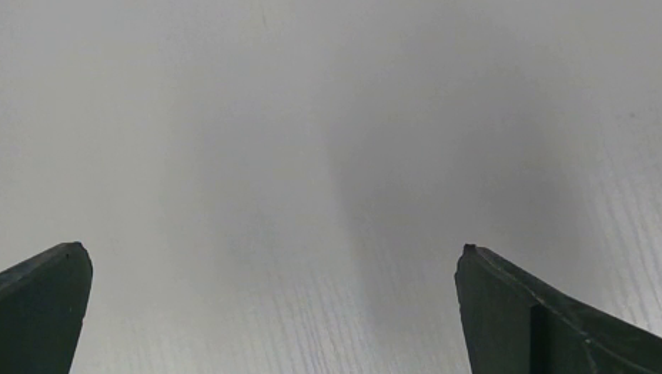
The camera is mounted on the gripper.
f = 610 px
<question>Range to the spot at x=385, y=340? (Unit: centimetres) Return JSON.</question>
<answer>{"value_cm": 22.6}</answer>
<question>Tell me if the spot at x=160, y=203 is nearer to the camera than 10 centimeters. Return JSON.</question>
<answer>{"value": false}</answer>
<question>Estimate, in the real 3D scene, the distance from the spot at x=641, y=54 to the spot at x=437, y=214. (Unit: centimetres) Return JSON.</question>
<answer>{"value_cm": 8.5}</answer>
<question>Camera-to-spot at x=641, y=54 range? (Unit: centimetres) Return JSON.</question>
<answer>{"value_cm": 20.9}</answer>
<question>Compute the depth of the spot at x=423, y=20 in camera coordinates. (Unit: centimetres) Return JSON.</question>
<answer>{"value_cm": 23.3}</answer>
